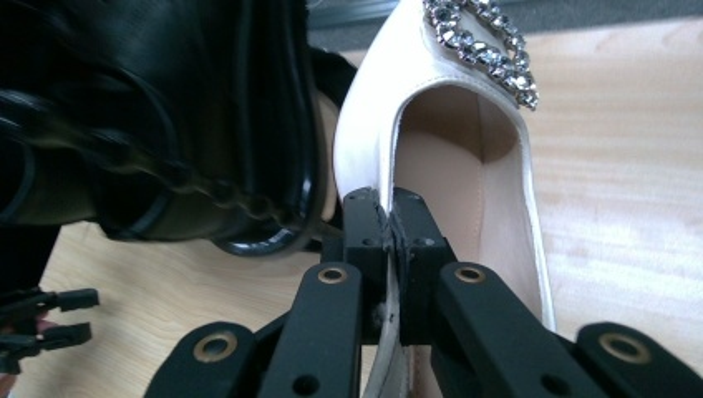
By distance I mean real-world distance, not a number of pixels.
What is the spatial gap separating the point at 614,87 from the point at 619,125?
3.3 centimetres

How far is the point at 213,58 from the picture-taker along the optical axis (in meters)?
0.203

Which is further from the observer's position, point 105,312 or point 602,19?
point 602,19

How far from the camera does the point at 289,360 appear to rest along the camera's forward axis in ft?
0.168

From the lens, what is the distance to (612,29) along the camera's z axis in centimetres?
29.4

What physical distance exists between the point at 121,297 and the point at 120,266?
45 mm

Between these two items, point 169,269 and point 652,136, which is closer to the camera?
point 652,136

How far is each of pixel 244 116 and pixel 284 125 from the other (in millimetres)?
28

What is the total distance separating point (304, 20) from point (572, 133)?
0.223 meters

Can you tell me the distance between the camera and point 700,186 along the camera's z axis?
0.790 feet

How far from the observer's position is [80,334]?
38.6cm

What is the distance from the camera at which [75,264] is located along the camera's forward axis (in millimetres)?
534

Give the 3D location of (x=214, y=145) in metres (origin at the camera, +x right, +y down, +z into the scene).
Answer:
(-0.078, -0.031, 0.207)

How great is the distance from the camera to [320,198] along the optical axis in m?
0.246

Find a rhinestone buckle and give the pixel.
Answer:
[483, 43]

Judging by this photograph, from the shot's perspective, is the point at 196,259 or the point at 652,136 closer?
the point at 652,136

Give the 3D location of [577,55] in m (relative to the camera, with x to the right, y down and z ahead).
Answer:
(0.191, -0.120, 0.300)

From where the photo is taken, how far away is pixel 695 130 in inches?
9.88
